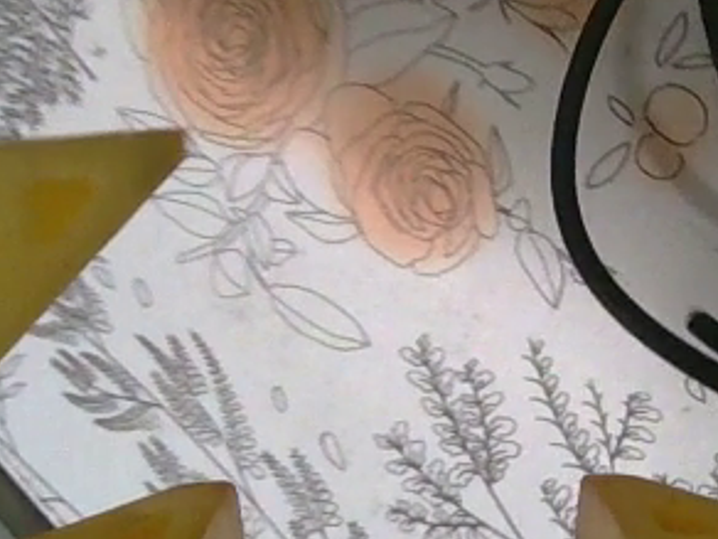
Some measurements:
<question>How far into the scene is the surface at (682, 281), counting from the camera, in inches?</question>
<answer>5.2 in.</answer>
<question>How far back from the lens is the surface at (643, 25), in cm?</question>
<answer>12.7 cm.</answer>
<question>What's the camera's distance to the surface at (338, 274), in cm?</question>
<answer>16.2 cm.</answer>
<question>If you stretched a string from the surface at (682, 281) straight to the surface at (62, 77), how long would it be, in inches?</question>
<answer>4.8 in.</answer>
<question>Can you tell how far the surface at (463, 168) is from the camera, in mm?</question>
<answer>146 mm.</answer>
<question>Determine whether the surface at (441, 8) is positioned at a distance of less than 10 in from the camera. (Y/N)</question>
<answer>Y.</answer>
